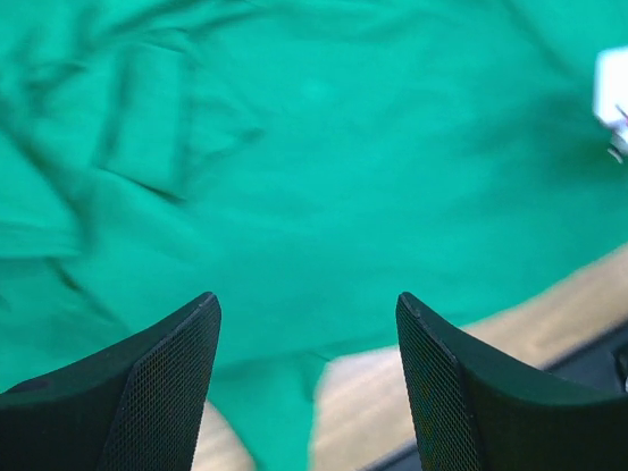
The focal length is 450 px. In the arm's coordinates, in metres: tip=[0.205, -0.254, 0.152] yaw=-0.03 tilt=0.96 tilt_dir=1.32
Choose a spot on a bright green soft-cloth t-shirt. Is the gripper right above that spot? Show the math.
Bright green soft-cloth t-shirt: at (312, 145)
Where the gripper would land: (250, 289)
Gap right in the picture ≈ 0.040 m
Gap up in the picture ≈ 0.094 m
Picture right, in the arm's axes = (cos(yaw), sin(yaw)) = (cos(-0.03), sin(-0.03)) = (1.000, -0.030)
Picture up, in the arm's axes = (-sin(yaw), cos(yaw)) = (0.030, 1.000)
Move = gap right · picture right + gap up · picture up = 0.040 · (1.000, -0.030) + 0.094 · (0.030, 1.000) = (0.043, 0.093) m
Target = tip + move = (0.205, -0.254) + (0.043, 0.093) = (0.248, -0.161) m
Distance to move = √(0.043² + 0.093²) = 0.102 m
Lined up (within 0.02 m)? 0.102 ≥ 0.02, so no
